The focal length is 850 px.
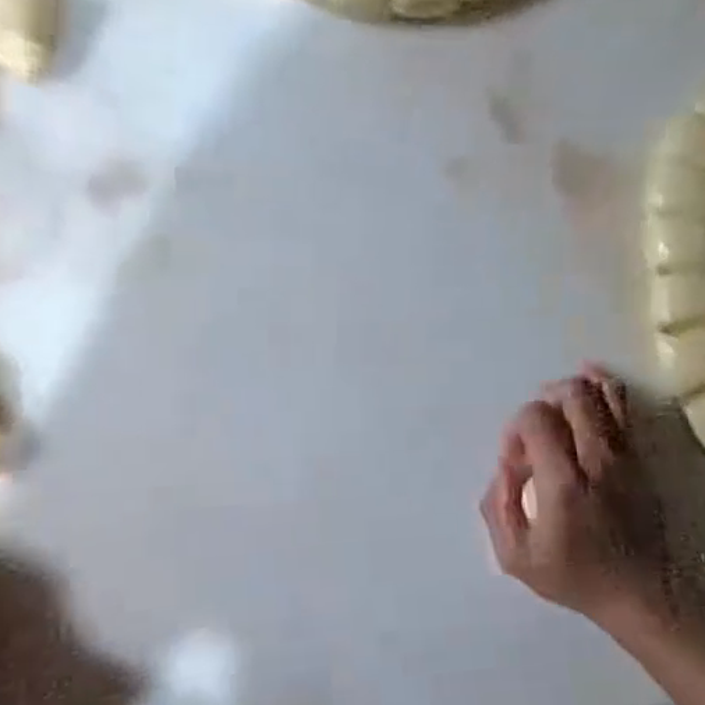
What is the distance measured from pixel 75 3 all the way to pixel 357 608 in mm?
412

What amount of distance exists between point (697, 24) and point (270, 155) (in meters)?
0.286

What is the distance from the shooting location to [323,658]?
1.813ft

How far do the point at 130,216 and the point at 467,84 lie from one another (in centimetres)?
22.5

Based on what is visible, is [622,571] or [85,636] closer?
[622,571]

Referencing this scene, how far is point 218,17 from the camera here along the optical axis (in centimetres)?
54.0

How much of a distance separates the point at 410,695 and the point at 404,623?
0.046m

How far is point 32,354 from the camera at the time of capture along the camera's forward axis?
525 mm

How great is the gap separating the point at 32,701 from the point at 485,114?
1.441ft

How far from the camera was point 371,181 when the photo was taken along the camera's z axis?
552 mm

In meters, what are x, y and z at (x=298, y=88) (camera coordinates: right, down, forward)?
(-0.030, -0.164, 0.545)

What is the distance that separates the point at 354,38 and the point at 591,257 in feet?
0.663

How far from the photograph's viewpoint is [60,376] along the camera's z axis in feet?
1.727

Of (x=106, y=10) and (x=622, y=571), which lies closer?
(x=622, y=571)

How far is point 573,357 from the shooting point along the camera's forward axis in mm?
521

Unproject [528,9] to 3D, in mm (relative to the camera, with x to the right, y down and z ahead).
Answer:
(114, -218, 535)

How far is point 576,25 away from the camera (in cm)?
53.0

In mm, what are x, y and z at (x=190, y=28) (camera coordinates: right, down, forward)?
(-95, -196, 541)

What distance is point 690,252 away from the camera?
50.4 cm

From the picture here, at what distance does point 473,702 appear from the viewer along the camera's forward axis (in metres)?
0.530
